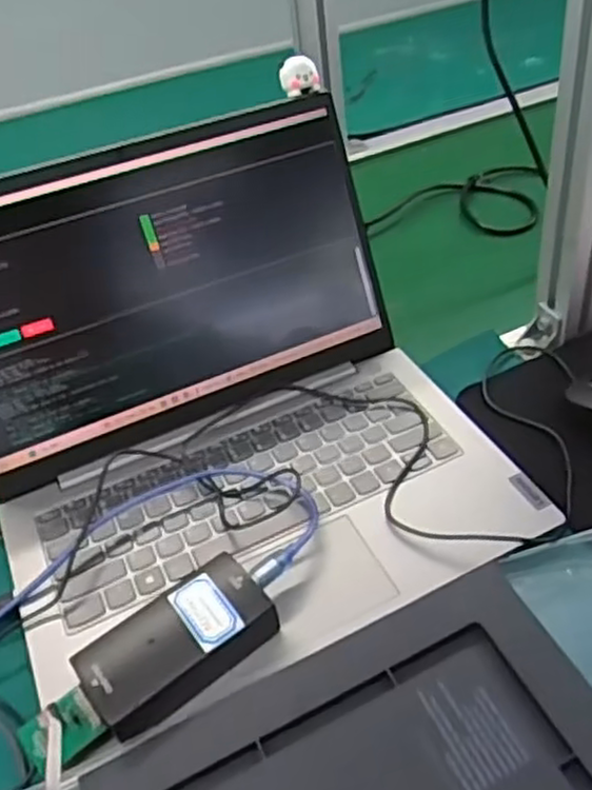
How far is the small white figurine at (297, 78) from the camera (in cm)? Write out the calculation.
Opposite edges: (279, 80), (319, 71)
True span ≈ 3.0 cm
Span in the image = √((319 - 279)² + (80 - 71)²) = 41 px
Focal length ≈ 760 px
Depth = focal length × true span / span in the image = 760 × 3.0 / 41 = 55.6 cm
